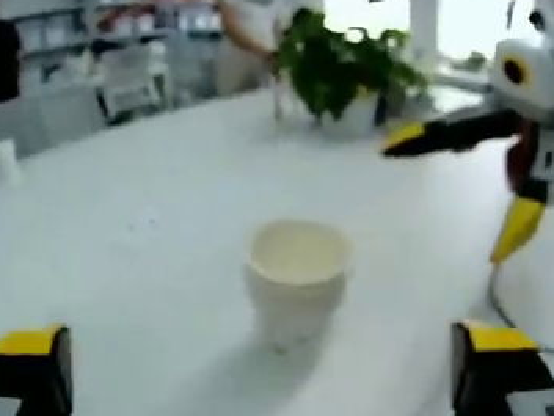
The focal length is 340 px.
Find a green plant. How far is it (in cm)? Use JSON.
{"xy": [331, 66], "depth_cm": 71.4}
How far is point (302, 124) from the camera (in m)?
0.946
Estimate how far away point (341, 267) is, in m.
0.209
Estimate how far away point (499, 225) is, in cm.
41.6
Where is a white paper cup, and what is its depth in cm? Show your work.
Pixel: (300, 259)
Edge pixels: (245, 275), (342, 295)
Apparent span = √((342 - 245)² + (295 - 275)²) = 99 px
Physical span ≈ 6.7 cm
Depth = focal length × physical span / apparent span = 340 × 6.7 / 99 = 23.0 cm
